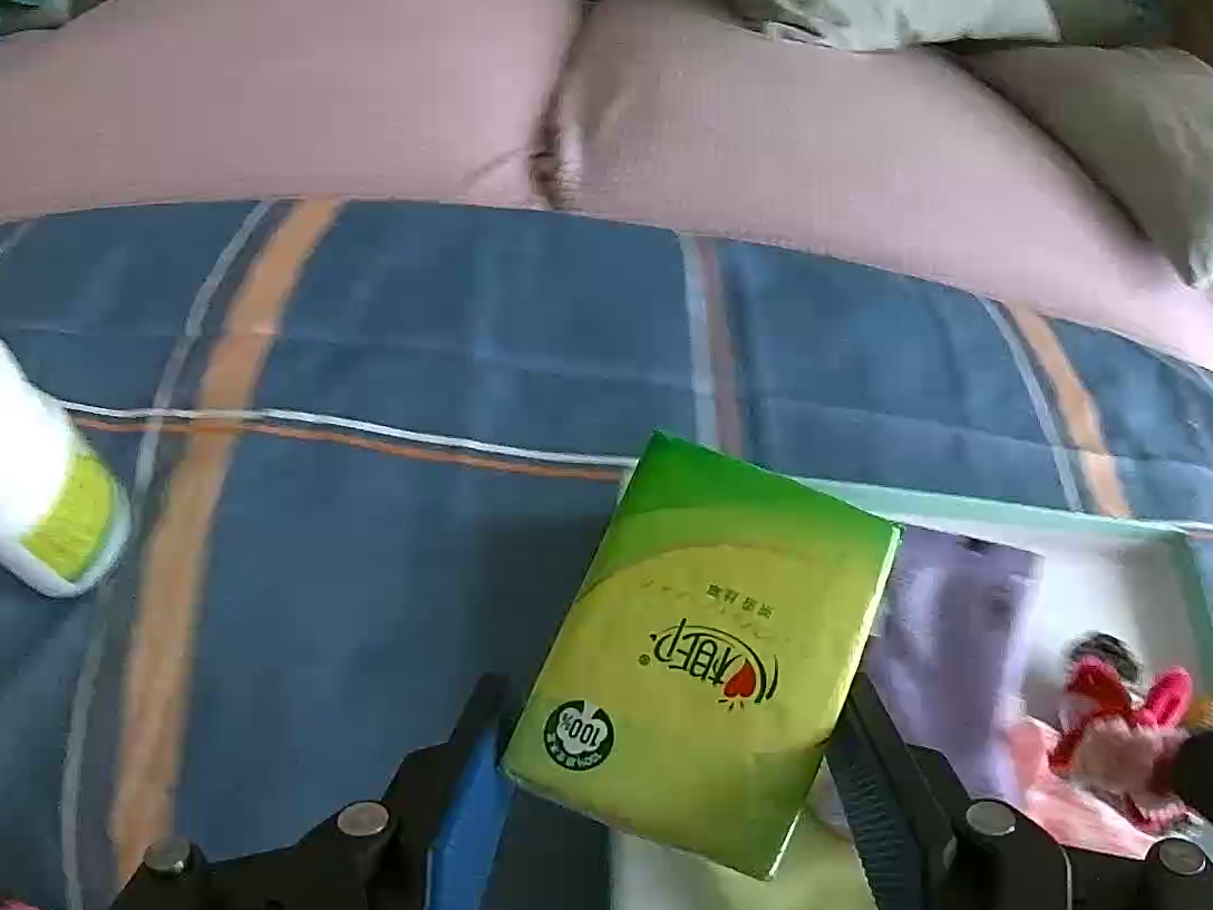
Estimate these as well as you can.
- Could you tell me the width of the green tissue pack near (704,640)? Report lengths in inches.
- Around 1.8 in, I'd say.
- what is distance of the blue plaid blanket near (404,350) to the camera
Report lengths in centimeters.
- Close to 26.4 cm.
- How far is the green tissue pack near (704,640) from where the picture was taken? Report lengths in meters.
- Approximately 0.107 m.
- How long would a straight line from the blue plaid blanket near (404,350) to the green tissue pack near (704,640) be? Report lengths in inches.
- My estimate is 8.4 in.
